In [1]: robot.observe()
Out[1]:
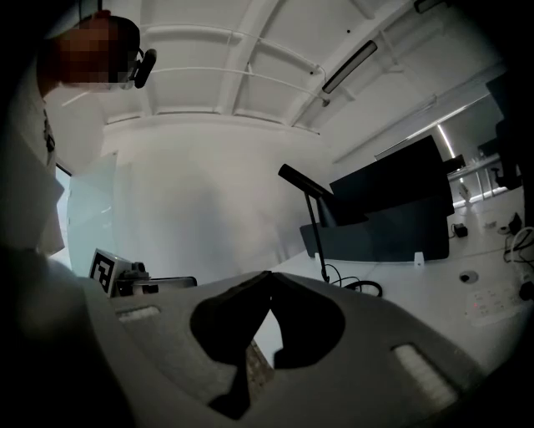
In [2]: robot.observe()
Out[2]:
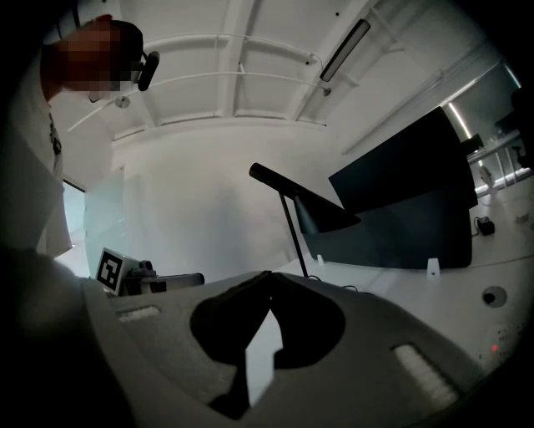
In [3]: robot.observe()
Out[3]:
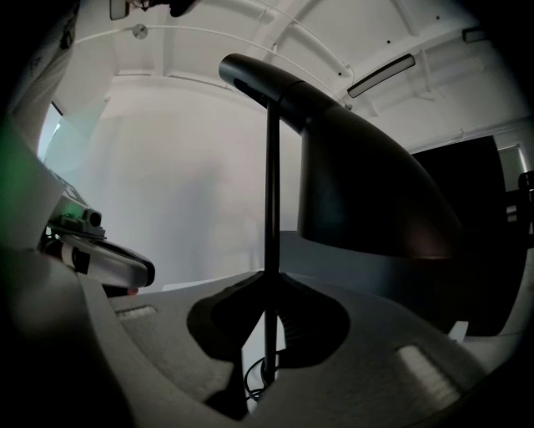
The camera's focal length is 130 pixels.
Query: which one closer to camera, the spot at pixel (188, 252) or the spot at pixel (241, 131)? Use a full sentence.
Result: Of the two, the spot at pixel (188, 252) and the spot at pixel (241, 131), the one nearest the camera is the spot at pixel (188, 252).
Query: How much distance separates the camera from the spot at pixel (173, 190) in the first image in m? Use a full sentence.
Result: The spot at pixel (173, 190) in the first image lies at roughly 1.46m from the camera.
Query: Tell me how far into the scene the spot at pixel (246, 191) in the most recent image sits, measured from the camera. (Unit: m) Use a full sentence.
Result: The camera sees the spot at pixel (246, 191) in the most recent image at a depth of 1.60m.
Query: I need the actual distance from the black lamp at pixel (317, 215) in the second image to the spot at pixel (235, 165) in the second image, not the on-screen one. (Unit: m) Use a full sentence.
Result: The actual distance between the black lamp at pixel (317, 215) in the second image and the spot at pixel (235, 165) in the second image is close to 1.91m.
